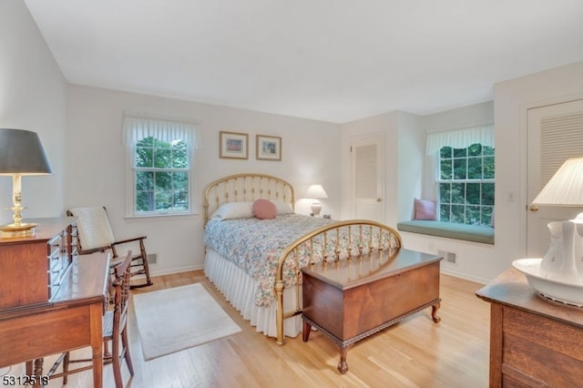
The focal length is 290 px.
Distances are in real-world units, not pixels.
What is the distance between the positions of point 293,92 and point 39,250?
3197mm

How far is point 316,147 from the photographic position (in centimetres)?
530

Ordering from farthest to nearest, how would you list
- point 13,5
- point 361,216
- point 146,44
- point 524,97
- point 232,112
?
point 361,216 > point 232,112 > point 524,97 > point 146,44 > point 13,5

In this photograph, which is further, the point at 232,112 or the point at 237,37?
the point at 232,112

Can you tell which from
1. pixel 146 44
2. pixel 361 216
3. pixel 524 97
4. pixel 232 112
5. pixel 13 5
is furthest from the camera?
pixel 361 216

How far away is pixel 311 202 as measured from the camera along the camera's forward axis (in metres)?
5.13

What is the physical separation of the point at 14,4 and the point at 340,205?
493cm

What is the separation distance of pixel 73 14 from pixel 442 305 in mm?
4027

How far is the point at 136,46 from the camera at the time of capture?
2.48 m

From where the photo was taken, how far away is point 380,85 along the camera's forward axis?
3.43 meters

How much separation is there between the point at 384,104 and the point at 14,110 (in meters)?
4.03

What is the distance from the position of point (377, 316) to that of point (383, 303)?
101 mm

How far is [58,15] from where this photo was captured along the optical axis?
2031 millimetres

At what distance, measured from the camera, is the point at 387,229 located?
2748mm

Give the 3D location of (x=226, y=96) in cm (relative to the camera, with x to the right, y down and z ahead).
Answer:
(-88, -132, 384)

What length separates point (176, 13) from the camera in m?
2.00

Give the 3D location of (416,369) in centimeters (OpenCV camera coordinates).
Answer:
(84, 118, 192)

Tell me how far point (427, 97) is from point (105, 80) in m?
4.06

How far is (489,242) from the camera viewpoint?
349 centimetres

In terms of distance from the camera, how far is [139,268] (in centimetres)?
373

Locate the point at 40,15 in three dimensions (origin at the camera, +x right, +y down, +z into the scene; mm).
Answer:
(-1787, -1268, 2031)

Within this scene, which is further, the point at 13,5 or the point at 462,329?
the point at 462,329
